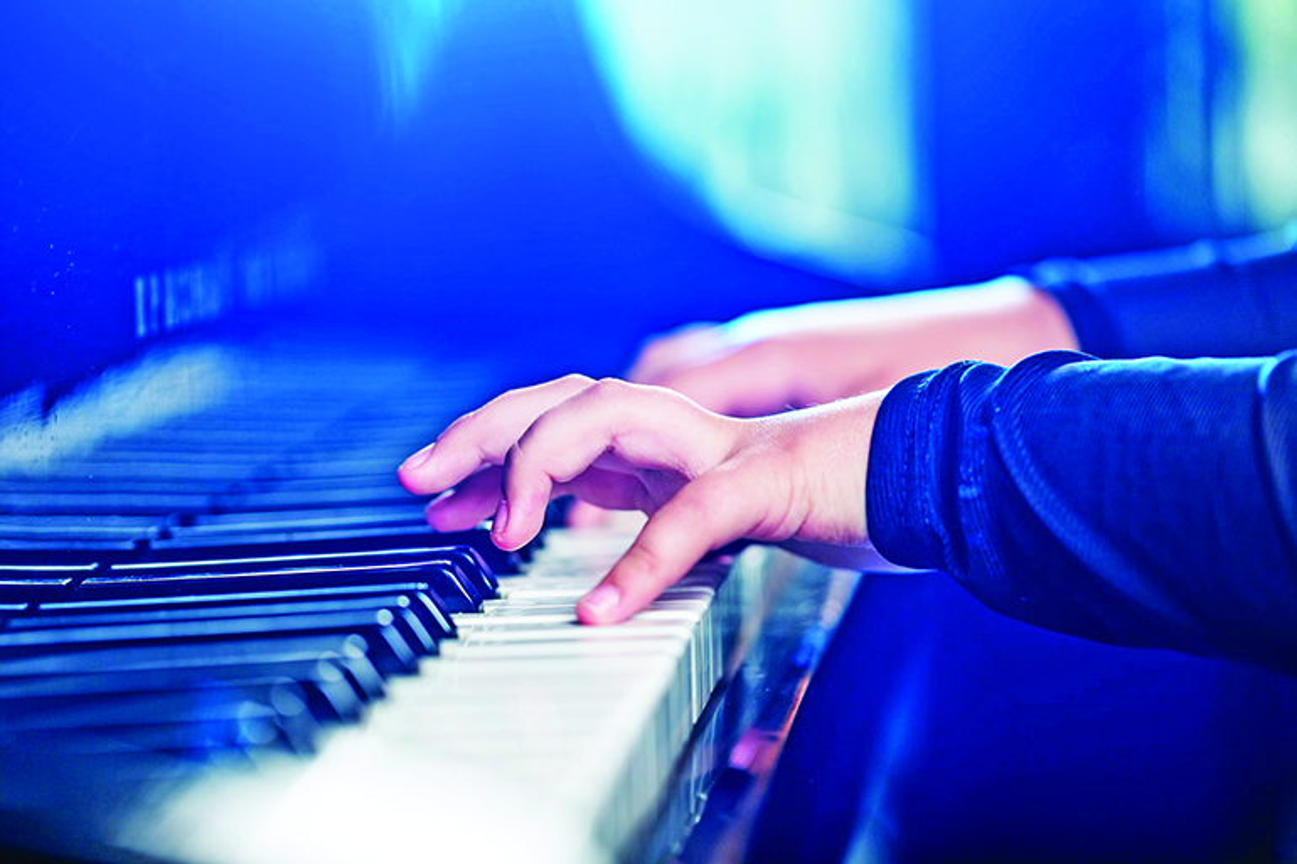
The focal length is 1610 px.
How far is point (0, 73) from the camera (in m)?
0.342
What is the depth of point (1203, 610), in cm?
34.0
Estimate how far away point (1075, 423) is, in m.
0.350
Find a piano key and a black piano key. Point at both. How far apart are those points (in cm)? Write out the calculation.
Piano key: pixel (245, 598), depth ≈ 33.4 cm
Black piano key: pixel (231, 612), depth ≈ 32.5 cm
Gap across the image ≈ 0.2 cm
Depth gap = 33.4 - 32.5 = 0.9 cm
Straight-line distance = √(gap across the image² + depth gap²) = √(0.2² + 0.9²) = 0.9 cm
